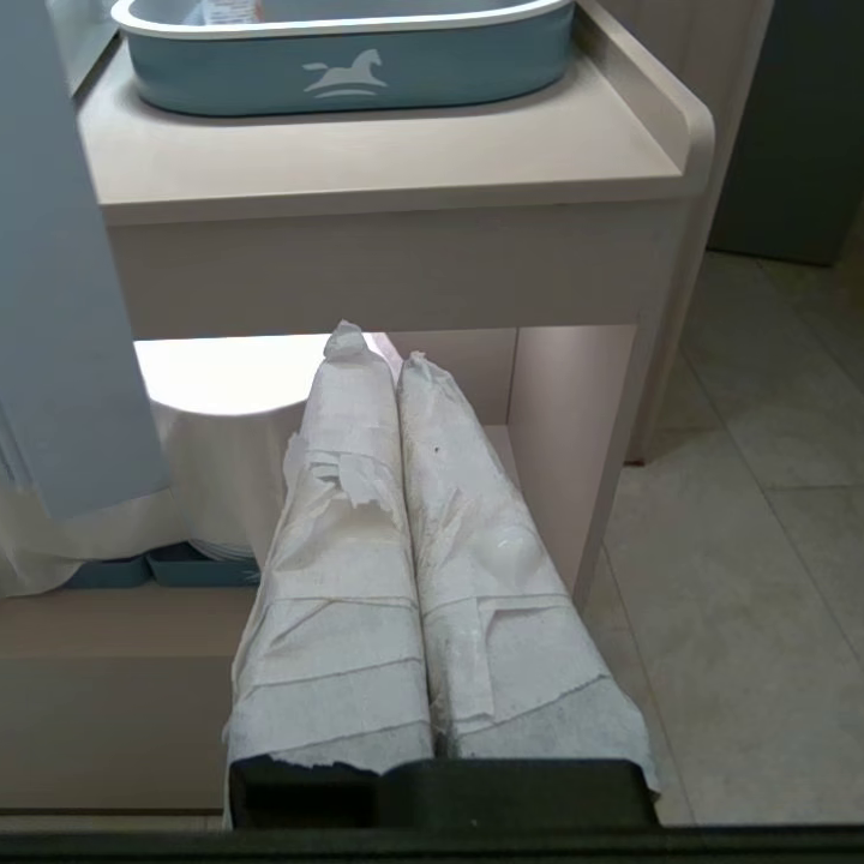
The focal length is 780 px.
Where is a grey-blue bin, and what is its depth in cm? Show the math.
Position in the image: (341, 55)
Opposite edges: (131, 58), (568, 58)
Apparent size = 568 - 131 = 437 px
Real size ~ 31.3 cm
Distance = focal length * real size / apparent size = 780 * 31.3 / 437 = 55.9 cm
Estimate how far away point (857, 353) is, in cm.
168.0
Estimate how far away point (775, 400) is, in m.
1.58
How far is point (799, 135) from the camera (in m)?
1.77
